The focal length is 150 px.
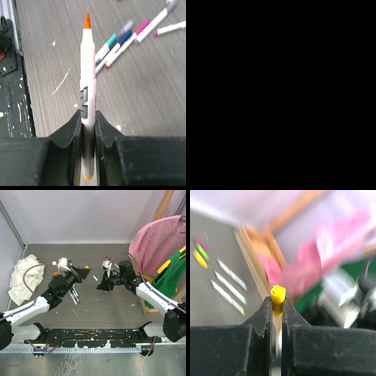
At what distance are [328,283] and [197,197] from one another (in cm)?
55.5

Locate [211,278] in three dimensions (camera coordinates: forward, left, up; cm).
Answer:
(43.7, 20.9, 1.3)

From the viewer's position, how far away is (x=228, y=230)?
0.614 meters

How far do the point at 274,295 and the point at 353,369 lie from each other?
9.8 cm

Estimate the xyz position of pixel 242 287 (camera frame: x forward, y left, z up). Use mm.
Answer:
(521, 140, -15)

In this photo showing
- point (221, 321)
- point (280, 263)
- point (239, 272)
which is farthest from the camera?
point (280, 263)

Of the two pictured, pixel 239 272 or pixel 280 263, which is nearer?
pixel 239 272

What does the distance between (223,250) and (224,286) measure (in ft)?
0.485

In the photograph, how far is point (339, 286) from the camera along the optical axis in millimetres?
184

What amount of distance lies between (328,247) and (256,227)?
0.545 meters

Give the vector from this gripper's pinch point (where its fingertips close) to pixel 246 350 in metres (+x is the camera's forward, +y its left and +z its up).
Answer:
(-0.116, 0.001, 0.003)

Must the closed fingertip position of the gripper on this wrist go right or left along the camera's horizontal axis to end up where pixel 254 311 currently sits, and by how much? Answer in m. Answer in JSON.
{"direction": "left", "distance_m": 0.090}

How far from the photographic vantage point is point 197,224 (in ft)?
1.609

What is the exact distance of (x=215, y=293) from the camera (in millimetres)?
423

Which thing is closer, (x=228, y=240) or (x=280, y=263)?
(x=228, y=240)

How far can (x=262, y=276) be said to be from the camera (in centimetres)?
57.5

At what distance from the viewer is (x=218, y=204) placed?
0.565 m

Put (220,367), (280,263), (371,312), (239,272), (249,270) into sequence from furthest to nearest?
1. (280,263)
2. (249,270)
3. (239,272)
4. (371,312)
5. (220,367)

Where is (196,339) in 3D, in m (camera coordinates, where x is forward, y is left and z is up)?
(0.032, 0.019, -0.012)

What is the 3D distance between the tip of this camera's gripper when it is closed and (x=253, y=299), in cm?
40.3

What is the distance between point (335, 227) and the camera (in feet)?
1.153

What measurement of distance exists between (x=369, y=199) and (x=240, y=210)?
1.830 feet

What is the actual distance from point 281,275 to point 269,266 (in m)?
0.149

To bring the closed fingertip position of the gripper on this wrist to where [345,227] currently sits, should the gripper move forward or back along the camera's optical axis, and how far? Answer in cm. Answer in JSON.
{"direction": "forward", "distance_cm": 19.4}

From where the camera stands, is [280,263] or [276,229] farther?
[280,263]

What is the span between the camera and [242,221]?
703 millimetres

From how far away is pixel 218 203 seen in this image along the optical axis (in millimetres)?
564
